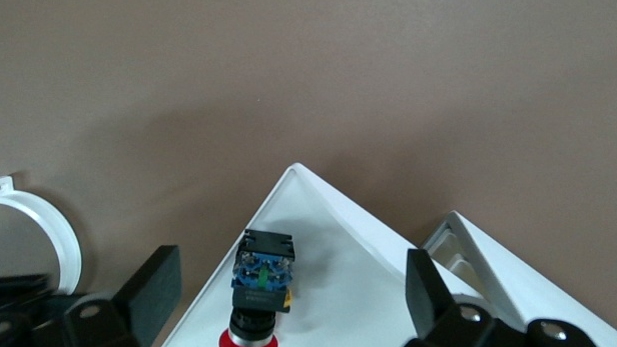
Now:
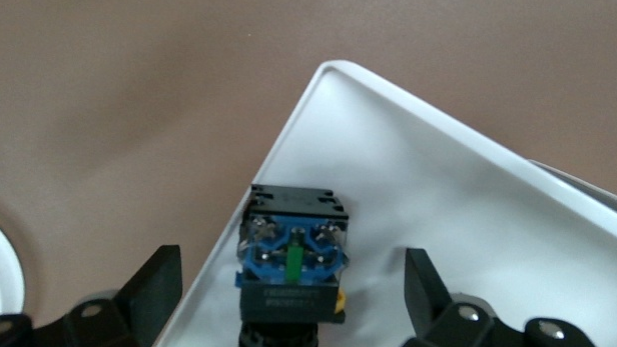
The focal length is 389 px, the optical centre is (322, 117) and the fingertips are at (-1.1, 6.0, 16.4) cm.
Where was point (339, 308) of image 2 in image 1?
[286, 304]
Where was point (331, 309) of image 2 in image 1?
[281, 305]
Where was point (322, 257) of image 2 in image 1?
[278, 276]
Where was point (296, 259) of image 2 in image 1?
[264, 276]
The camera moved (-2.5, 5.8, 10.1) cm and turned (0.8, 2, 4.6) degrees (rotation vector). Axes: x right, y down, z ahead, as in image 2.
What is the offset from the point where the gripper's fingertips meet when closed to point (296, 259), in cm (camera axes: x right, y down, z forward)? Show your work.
Same point in image 1: (264, 276)
Lens distortion: small, but the parallax is too slight for a reliable depth
Estimated depth ≈ 17.0 cm
Right of the camera = (x - centre x) * depth / focal length = (296 - 322) * 17.0 / 389 = -1.1 cm
Down from the camera = (y - centre y) * depth / focal length = (259 - 117) * 17.0 / 389 = 6.2 cm
From the fingertips = (right, down, depth) - fingertips = (-1.1, 6.2, 17.0) - (-1.1, 6.0, 16.4) = (0.0, 0.2, 0.6) cm
Would the fingertips close on that exact spot? maybe
